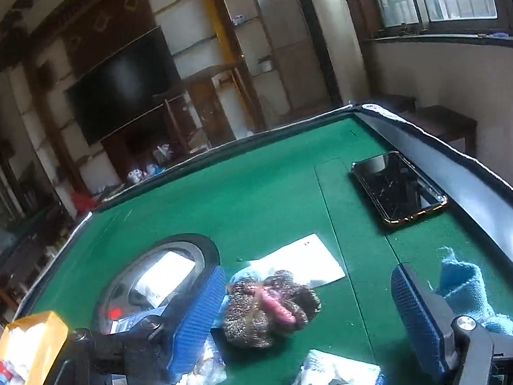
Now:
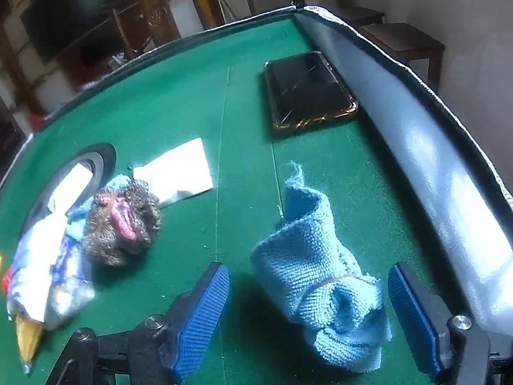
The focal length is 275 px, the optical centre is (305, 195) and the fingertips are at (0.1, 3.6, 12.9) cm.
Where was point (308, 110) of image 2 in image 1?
[410, 206]
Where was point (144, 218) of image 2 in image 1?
[301, 303]
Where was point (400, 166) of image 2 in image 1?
[500, 248]
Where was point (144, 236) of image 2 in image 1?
[304, 319]
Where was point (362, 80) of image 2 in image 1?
[444, 175]
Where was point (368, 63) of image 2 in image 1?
[441, 158]
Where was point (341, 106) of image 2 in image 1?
[435, 200]
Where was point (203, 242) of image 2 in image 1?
[349, 321]
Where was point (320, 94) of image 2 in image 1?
[414, 190]
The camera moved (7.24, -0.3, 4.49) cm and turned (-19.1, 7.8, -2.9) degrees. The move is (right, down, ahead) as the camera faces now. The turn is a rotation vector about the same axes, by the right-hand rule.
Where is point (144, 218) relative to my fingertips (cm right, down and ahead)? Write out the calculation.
Match in image 1: (301, 303)
Lens distortion: too large to triangulate
Estimated depth ≈ 15.2 cm
Right of the camera ≈ -10.2 cm
Down from the camera ≈ 1.4 cm
From the fingertips = (right, down, depth) - fingertips = (-10.2, 1.4, 15.2) - (0.1, 3.6, 12.9) = (-10.3, -2.2, 2.3) cm
Between the fingers? no
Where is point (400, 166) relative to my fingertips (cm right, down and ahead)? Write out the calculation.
Match in image 1: (500, 248)
Lens distortion: too large to triangulate
Estimated depth ≈ 17.9 cm
Right of the camera ≈ 6.5 cm
Down from the camera ≈ -2.0 cm
From the fingertips = (right, down, depth) - fingertips = (6.5, -2.0, 17.9) - (0.1, 3.6, 12.9) = (6.4, -5.6, 5.0) cm
Between the fingers? no
